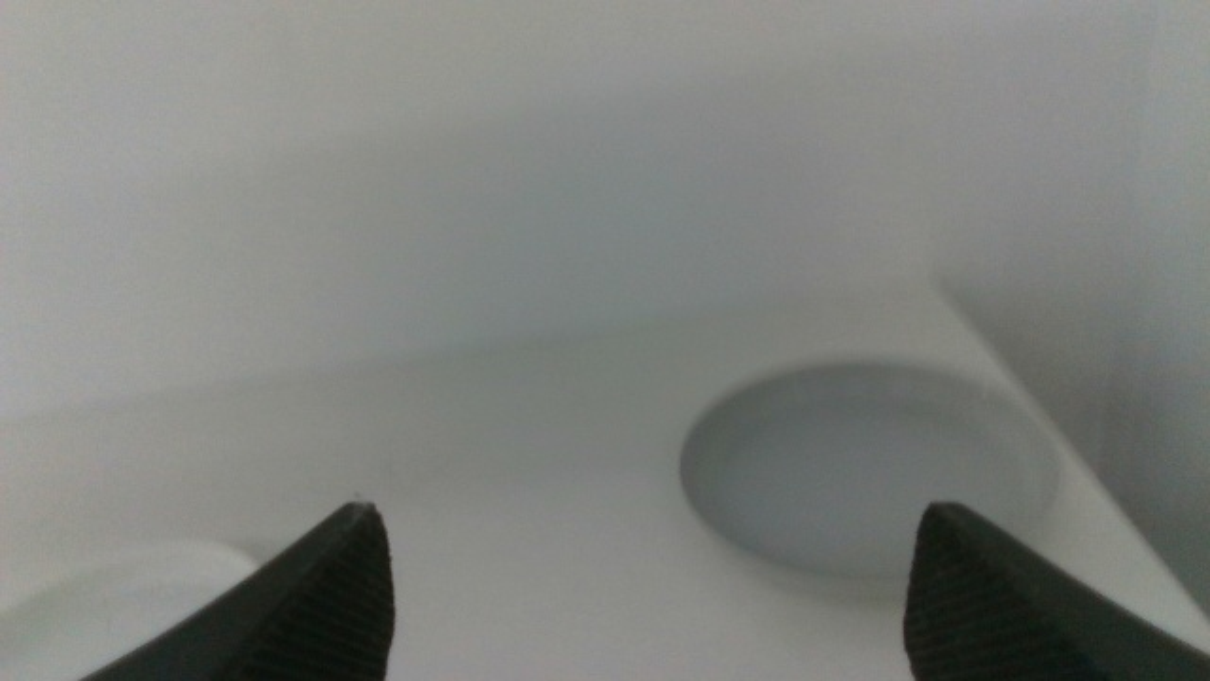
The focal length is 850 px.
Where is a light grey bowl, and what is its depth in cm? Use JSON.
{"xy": [861, 464], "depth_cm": 44.0}
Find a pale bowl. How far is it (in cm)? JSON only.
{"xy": [114, 579], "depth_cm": 45.9}
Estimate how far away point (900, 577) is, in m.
0.372
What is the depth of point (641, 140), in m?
0.579
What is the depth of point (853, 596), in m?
0.377
